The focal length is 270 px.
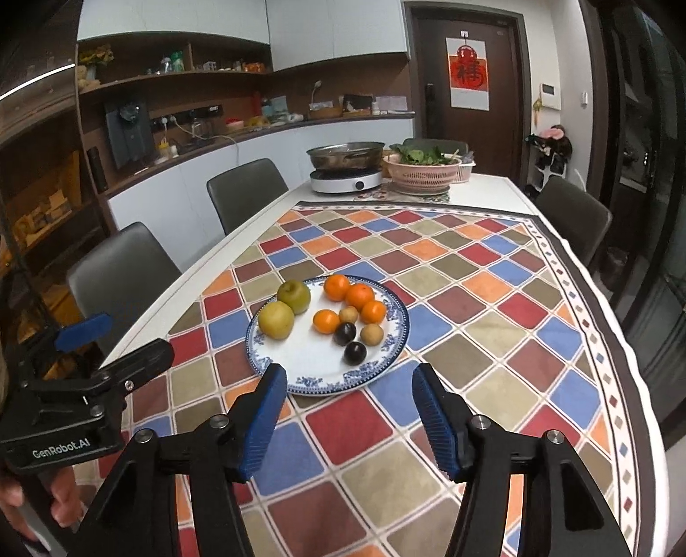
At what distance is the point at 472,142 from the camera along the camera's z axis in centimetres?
195.2

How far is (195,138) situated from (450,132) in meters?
1.96

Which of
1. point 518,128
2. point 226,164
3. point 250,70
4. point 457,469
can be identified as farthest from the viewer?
point 518,128

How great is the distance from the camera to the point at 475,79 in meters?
1.62

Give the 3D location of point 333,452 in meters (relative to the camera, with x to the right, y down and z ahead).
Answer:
(-0.010, 0.165, 0.222)

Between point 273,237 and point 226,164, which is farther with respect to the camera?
point 226,164

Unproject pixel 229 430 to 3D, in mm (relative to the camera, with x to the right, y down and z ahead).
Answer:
(-36, 48, 71)

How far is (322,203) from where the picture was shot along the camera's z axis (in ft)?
2.68

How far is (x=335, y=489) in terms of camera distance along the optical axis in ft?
0.62

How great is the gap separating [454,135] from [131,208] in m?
2.33

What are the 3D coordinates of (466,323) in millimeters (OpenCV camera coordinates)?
(167, 60, 340)

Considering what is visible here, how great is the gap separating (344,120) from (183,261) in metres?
1.48

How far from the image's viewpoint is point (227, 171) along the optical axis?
917 millimetres

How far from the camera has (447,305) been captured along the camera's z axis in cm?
37.5

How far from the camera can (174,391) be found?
29.1 cm

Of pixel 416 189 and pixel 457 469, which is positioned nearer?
pixel 457 469

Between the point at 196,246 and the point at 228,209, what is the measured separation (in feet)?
1.27

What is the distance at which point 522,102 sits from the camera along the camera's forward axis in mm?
1499

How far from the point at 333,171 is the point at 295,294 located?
0.60 metres

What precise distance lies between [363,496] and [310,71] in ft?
8.22

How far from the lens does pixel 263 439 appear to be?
82mm

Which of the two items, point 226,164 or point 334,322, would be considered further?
point 226,164

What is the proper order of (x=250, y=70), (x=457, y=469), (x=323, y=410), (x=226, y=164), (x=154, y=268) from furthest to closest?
(x=250, y=70) > (x=226, y=164) > (x=154, y=268) > (x=323, y=410) > (x=457, y=469)
